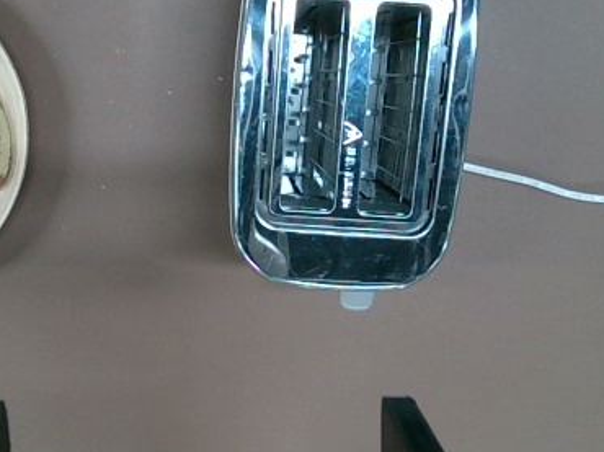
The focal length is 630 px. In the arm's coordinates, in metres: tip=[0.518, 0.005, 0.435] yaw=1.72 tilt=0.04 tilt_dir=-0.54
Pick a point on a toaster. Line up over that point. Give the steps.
Toaster: at (356, 136)
Going straight down, the gripper lands at: (227, 210)
Error right in the picture ≈ 0.085 m
Error up in the picture ≈ 0.050 m
Picture right, in the arm's axes = (cos(yaw), sin(yaw)) = (cos(1.72), sin(1.72)) = (-0.149, 0.989)
Picture up, in the arm's axes = (-sin(yaw), cos(yaw)) = (-0.989, -0.149)
Move = error right × picture right + error up × picture up = 0.085 × (-0.149, 0.989) + 0.050 × (-0.989, -0.149) = (-0.062, 0.077) m
Target = tip + move = (0.518, 0.005) + (-0.062, 0.077) = (0.456, 0.082) m
Length of the move = √((-0.062)² + 0.077²) = 0.099 m
Lined up before moving (within 0.02 m)? 0.099 ≥ 0.02, so no
